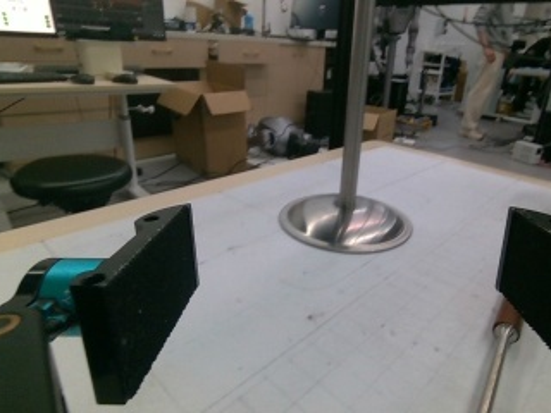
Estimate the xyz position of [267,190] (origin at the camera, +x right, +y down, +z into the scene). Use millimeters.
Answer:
(-9, -22, 502)

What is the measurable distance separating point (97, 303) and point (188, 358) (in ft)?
0.625

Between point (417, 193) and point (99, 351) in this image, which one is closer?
point (99, 351)

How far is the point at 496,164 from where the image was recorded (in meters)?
2.876

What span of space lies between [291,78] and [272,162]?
3.610 ft

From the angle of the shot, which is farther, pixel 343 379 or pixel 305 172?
pixel 305 172

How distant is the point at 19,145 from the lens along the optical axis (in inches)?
66.62

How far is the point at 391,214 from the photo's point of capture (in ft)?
1.388

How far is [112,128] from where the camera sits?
1.902m

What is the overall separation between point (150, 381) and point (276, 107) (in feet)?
10.463

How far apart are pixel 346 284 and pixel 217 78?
8.075 ft

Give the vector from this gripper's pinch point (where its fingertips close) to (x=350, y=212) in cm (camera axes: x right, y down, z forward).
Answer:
(6.4, -0.1, 29.8)

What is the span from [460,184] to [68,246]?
20.04 inches

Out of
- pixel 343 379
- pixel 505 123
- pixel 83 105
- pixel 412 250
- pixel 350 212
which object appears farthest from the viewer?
pixel 505 123

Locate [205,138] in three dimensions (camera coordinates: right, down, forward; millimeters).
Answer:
(-405, -402, 2253)

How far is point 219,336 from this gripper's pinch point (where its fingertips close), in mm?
172

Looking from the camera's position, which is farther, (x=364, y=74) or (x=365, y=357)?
(x=364, y=74)

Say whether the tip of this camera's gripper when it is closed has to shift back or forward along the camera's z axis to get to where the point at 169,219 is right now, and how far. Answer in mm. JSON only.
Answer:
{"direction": "back", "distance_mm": 24}

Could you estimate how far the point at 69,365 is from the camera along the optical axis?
23.1 cm

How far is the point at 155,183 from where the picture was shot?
2.262m

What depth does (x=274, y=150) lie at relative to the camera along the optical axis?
267.9cm

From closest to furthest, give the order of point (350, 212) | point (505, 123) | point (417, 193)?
point (350, 212) < point (417, 193) < point (505, 123)

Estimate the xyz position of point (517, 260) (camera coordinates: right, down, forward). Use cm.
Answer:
(5.8, 1.3, 8.4)

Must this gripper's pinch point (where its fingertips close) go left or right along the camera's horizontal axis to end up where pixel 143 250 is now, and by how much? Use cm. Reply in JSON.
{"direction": "left", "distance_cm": 4.6}

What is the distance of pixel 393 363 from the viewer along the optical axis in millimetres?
231

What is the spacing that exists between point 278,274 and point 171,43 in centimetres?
257.6

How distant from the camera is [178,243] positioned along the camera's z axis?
0.298 feet
